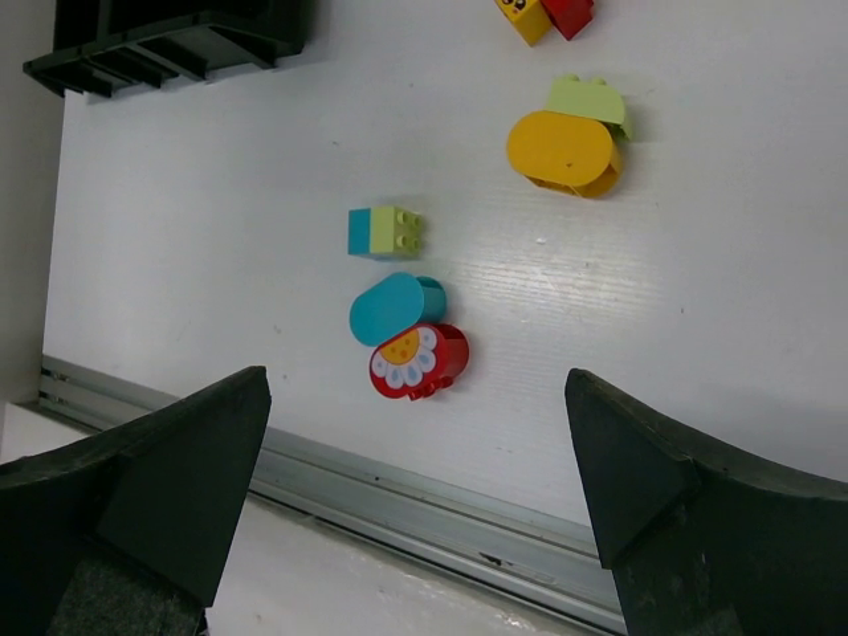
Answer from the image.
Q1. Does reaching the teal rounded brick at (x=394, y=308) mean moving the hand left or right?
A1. Relative to the gripper, the teal rounded brick at (x=394, y=308) is on the left.

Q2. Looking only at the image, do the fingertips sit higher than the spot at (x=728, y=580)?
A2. Yes.

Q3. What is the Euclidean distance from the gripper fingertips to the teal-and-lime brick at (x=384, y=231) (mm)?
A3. Straight-line range from the fingertips to the teal-and-lime brick at (x=384, y=231): 218 millimeters.

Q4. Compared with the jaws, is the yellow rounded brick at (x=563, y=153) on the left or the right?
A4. To reach the yellow rounded brick at (x=563, y=153), the hand has to go right.

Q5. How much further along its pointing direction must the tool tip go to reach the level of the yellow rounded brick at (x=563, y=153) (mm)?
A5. Projected onto the approach axis, the distance from the fingertips to the yellow rounded brick at (x=563, y=153) comes to 178 millimeters.

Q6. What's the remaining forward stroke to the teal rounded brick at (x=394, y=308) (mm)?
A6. Along the gripper's pointing direction, the teal rounded brick at (x=394, y=308) lies ahead of the fingertips by 144 millimeters.

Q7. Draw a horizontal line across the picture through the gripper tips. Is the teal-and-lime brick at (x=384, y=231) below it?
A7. No.

